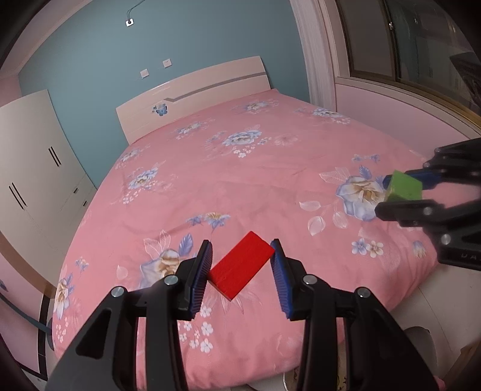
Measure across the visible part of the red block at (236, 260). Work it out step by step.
Actual size ≈ 1.9 cm
Edges: (228, 252), (253, 276)
Size in the image = √((253 - 228)² + (276 - 252)²) = 35 px
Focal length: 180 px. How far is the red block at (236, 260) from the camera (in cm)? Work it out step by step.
Distance = focal length · actual size / size in the image = 180 · 1.9 / 35 = 9.8 cm
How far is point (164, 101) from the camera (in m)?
1.70
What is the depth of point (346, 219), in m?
0.42
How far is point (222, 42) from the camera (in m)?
1.49
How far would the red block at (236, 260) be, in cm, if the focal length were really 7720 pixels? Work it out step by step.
Distance = focal length · actual size / size in the image = 7720 · 1.9 / 35 = 419.1 cm
